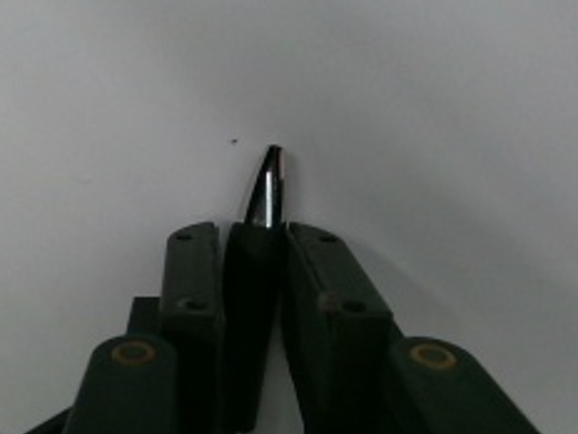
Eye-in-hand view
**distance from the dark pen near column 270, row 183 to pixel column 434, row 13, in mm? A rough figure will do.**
51

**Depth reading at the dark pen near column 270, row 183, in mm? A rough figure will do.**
112

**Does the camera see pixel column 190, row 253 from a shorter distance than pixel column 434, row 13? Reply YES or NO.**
YES

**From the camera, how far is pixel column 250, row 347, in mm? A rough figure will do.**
91

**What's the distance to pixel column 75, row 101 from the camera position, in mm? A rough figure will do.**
109

